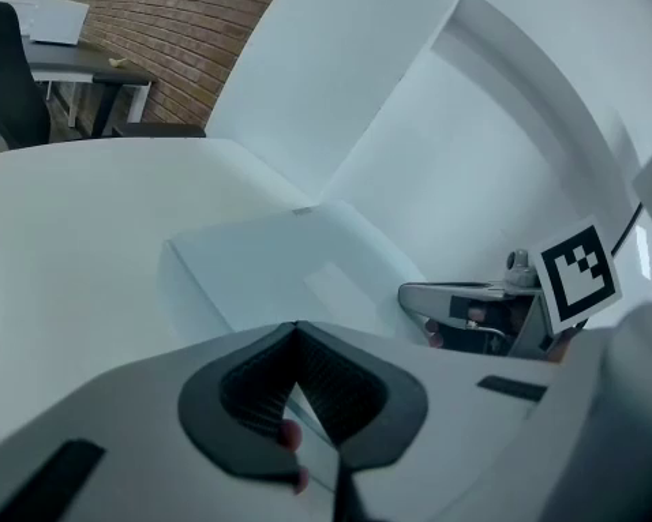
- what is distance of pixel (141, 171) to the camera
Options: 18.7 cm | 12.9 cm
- 18.7 cm
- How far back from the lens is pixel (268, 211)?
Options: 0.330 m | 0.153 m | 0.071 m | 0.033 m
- 0.330 m
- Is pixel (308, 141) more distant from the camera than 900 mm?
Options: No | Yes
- No
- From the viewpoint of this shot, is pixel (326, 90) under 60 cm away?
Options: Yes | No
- Yes
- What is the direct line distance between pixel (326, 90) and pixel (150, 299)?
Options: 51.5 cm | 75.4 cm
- 51.5 cm
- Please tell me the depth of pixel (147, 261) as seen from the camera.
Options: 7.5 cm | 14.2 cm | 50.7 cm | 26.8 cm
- 14.2 cm
